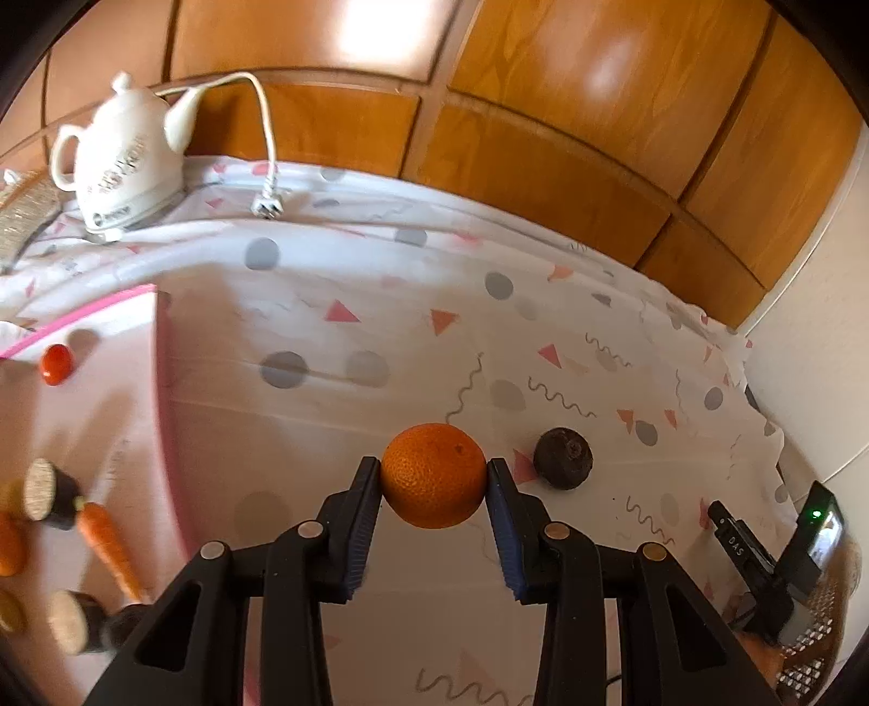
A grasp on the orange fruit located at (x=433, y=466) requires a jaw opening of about 0.03 m.
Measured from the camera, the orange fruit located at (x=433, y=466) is 0.10 m away.
